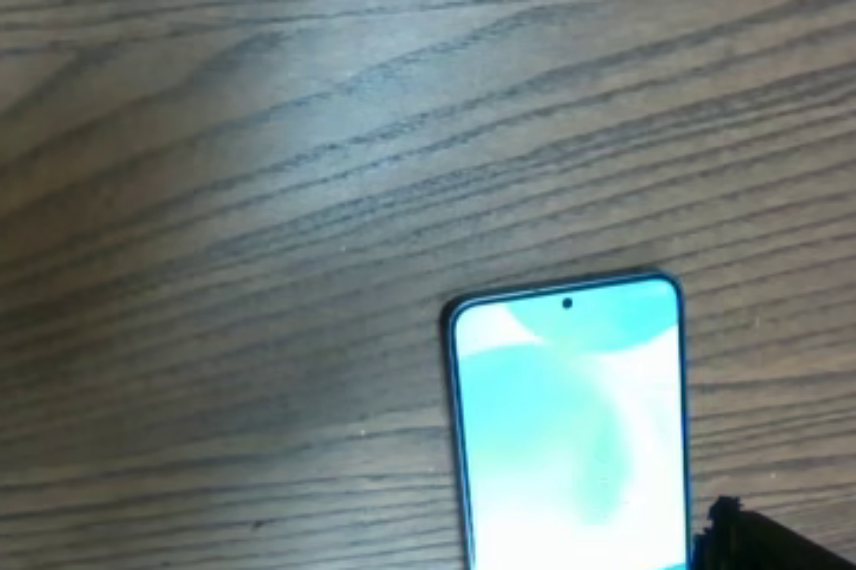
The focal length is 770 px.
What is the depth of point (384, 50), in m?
0.224
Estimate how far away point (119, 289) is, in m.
0.225
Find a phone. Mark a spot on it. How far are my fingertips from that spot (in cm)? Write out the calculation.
Where the fingertips would meet: pixel (339, 544), depth ≈ 9.5 cm
Phone: pixel (563, 351), depth ≈ 23.7 cm
Forward = object depth − fingertip depth = 23.7 − 9.5 = 14.2 cm
Right of the fingertips ≈ 6.8 cm
Down from the fingertips ≈ -0.9 cm
Straight-line distance = √(forward² + right² + down²) = √(14.2² + 6.8² + (-0.9)²) = 15.8 cm
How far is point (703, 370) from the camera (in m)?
0.255
